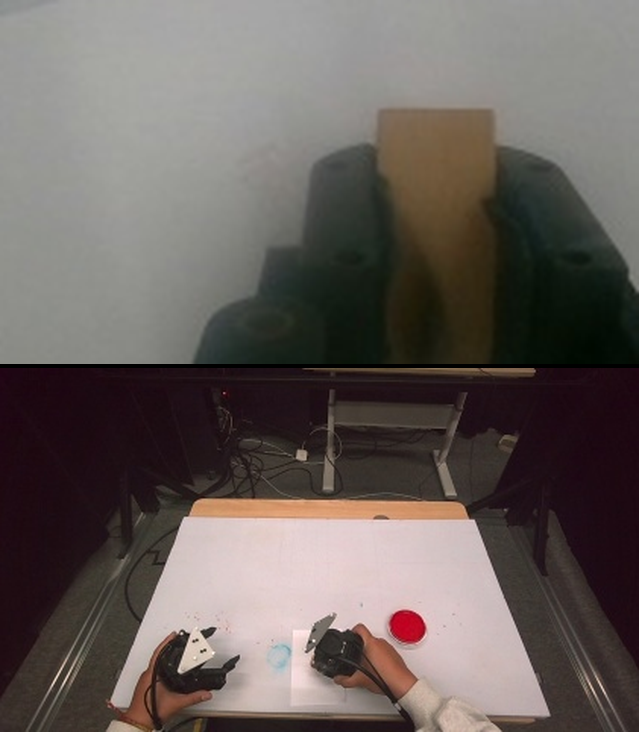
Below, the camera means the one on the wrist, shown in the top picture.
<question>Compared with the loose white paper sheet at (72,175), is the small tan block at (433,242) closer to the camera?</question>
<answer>Yes.</answer>
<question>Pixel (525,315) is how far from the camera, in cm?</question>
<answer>Looks like 7.9 cm.</answer>
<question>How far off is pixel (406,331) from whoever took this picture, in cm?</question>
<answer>Around 9.2 cm.</answer>
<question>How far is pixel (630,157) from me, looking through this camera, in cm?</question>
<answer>Maybe 11.4 cm.</answer>
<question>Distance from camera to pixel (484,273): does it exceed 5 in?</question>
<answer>No.</answer>
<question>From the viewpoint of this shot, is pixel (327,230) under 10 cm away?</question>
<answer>Yes.</answer>
